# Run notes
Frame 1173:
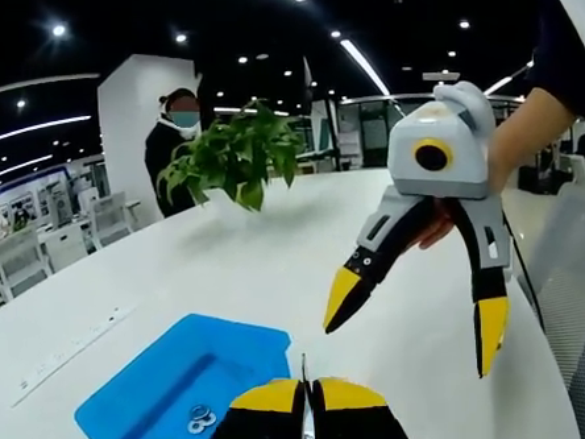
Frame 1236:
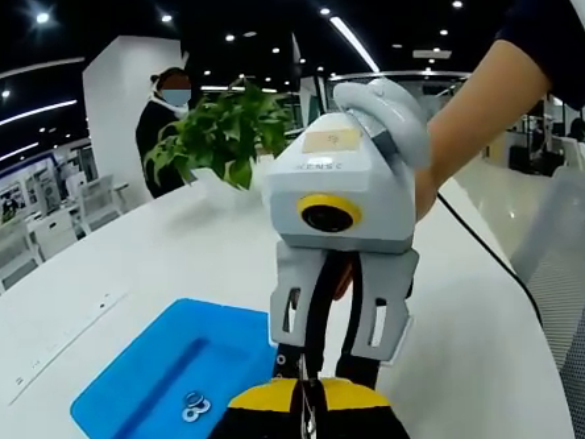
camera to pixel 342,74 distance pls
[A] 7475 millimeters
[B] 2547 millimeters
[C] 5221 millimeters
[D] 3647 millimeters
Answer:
[C]
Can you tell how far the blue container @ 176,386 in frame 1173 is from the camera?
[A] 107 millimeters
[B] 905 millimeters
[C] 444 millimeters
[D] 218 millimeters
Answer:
[D]
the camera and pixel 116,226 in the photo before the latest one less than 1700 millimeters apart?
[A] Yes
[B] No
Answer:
[B]
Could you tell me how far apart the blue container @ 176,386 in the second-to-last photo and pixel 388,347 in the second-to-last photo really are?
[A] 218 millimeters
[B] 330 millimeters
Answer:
[A]
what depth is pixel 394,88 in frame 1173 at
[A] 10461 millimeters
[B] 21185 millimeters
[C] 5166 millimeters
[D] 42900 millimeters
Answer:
[C]
